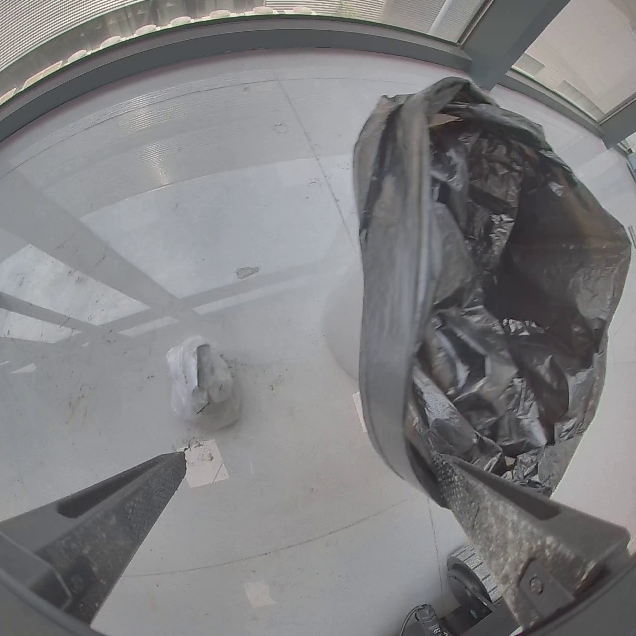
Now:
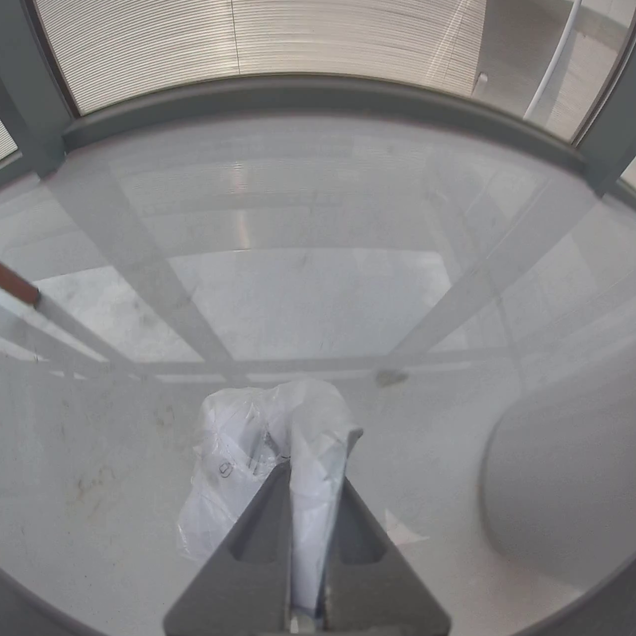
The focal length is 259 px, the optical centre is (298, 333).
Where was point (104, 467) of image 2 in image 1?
[84, 386]
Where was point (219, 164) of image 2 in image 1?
[102, 139]
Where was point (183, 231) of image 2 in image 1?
[88, 207]
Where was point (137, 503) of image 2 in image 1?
[110, 400]
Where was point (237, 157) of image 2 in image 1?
[116, 128]
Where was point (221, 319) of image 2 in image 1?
[130, 263]
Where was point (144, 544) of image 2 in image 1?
[122, 425]
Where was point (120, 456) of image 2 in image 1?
[91, 374]
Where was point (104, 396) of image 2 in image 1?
[69, 340]
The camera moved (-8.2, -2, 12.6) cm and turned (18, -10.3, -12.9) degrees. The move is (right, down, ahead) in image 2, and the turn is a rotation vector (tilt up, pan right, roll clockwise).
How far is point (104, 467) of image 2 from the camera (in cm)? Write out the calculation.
Same point in image 1: (84, 386)
Lens distortion: too large to triangulate
Estimated depth ≈ 19.3 cm
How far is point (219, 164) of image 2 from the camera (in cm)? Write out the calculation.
Same point in image 1: (102, 139)
Lens distortion: too large to triangulate
Estimated depth ≈ 34.8 cm
